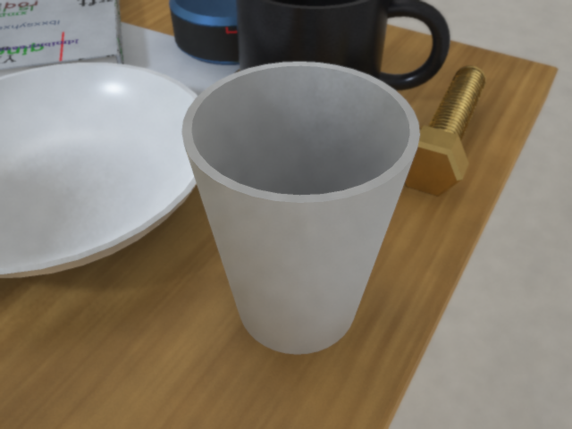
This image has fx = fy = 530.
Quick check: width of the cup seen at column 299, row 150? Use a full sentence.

In reality, the cup seen at column 299, row 150 is 6.7 centimetres wide.

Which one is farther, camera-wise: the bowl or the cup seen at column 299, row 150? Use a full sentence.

When the bowl and the cup seen at column 299, row 150 are compared by camera distance, the farther is the bowl.

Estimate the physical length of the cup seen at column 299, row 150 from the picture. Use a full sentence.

From one end to the other, the cup seen at column 299, row 150 is roughly 9.7 centimetres.

